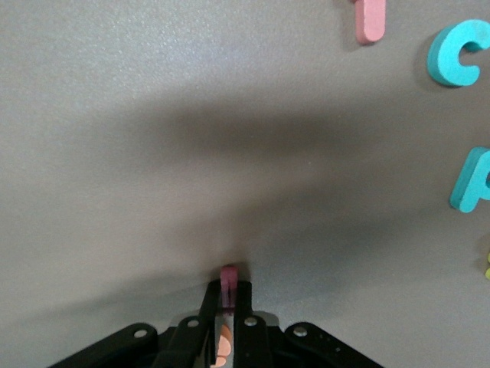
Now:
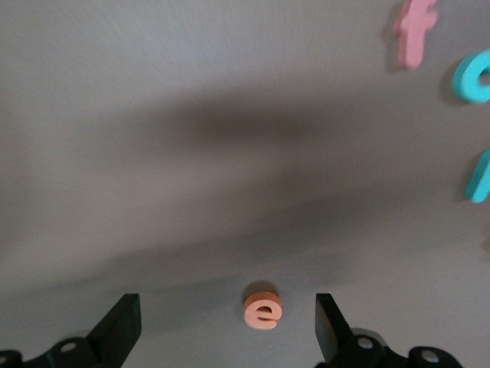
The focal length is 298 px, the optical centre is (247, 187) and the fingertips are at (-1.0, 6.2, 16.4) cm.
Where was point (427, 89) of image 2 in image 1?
[397, 71]
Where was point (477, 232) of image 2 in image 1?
[468, 248]
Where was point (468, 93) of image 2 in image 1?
[448, 76]
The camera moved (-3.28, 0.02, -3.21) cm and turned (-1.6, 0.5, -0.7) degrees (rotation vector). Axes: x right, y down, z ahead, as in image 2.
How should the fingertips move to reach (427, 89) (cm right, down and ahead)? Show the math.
In image 1: (397, 71)
Lens distortion: small
With the camera's turn undone = (397, 71) rotated by (1.6, -0.5, 0.7) degrees = (397, 64)
Disparity in x = 397 - 427 = -30 px
Pixels from centre = 397 - 247 = 150 px
Depth = (focal length * move right - pixels from centre * move ahead) / disparity = (298 * (-3.28) - 150 * (-3.21)) / (-30) = (-977.44 - (-481.5)) / (-30) = -495.94 / (-30) = 16.5 cm
Right of the camera ≈ 10.1 cm
Down from the camera ≈ -5.5 cm
Offset = (right, down, depth) - fingertips = (10.1, -5.5, 16.5) - (-1.0, 6.2, 16.4) = (11.1, -11.7, 0.1) cm
Between the fingers? no
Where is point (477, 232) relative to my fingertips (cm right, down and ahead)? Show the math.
In image 1: (468, 248)
Lens distortion: small
With the camera's turn undone = (468, 248) rotated by (1.6, -0.5, 0.7) degrees = (462, 242)
Disparity in x = 462 - 477 = -15 px
Pixels from centre = 462 - 247 = 215 px
Depth = (focal length * move right - pixels from centre * move ahead) / disparity = (298 * (-3.28) - 215 * (-3.21)) / (-15) = (-977.44 - (-690.15)) / (-15) = -287.29 / (-15) = 19.2 cm
Right of the camera ≈ 15.0 cm
Down from the camera ≈ 2.9 cm
Offset = (right, down, depth) - fingertips = (15.0, 2.9, 19.2) - (-1.0, 6.2, 16.4) = (16.0, -3.3, 2.8) cm
Between the fingers? no
